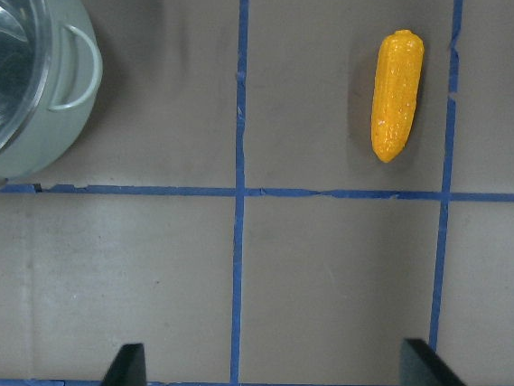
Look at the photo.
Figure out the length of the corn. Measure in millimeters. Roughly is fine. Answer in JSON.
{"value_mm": 138}
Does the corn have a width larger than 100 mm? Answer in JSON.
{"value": false}
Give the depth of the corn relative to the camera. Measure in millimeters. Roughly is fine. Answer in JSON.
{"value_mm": 426}
